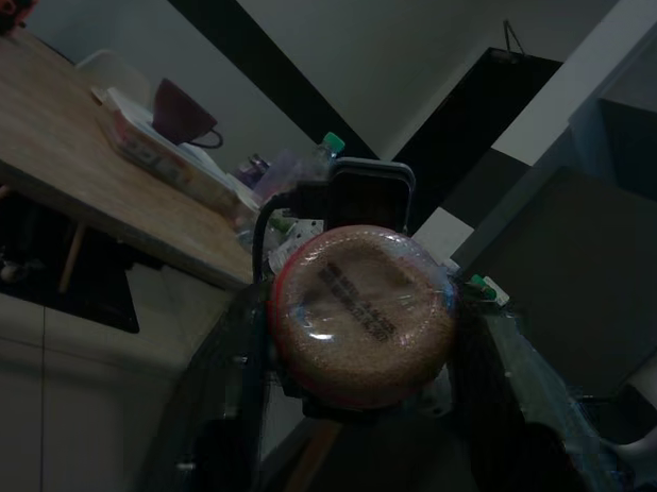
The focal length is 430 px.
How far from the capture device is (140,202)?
20.04 inches

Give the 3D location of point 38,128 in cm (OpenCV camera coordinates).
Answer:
(-31.2, -12.7, 45.1)

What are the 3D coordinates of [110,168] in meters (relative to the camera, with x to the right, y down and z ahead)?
(-0.273, -0.097, 0.526)

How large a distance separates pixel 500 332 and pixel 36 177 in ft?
1.326

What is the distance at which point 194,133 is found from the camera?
26.80 inches

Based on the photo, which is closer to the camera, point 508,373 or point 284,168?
point 508,373

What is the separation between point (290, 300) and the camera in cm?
9.2

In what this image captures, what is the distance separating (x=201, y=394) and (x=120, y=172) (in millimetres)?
548

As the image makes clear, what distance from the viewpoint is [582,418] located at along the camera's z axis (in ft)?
0.218

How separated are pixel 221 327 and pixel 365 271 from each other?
0.034 metres

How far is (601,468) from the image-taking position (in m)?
0.061

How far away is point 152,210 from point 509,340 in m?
0.510

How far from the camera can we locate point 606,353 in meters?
0.855

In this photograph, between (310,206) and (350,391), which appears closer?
(350,391)

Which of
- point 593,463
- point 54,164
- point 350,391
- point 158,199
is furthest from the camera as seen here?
point 158,199

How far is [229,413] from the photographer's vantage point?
0.063 metres

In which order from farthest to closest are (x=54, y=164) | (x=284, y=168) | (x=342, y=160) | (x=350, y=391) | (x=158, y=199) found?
(x=284, y=168)
(x=158, y=199)
(x=54, y=164)
(x=342, y=160)
(x=350, y=391)

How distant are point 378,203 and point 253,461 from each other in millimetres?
147

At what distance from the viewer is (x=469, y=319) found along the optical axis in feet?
0.283

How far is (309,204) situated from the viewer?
216 millimetres

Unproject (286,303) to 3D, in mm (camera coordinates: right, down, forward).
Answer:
(-9, 12, 91)

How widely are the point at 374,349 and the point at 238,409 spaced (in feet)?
0.107

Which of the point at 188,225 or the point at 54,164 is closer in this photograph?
the point at 54,164
